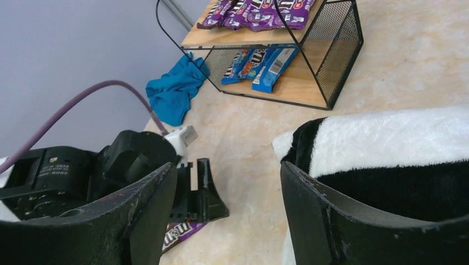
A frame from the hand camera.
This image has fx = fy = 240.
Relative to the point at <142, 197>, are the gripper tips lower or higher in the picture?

Higher.

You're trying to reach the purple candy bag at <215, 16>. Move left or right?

Left.

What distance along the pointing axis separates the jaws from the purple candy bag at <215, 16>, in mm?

350 mm.

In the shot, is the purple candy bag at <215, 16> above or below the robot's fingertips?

Above.

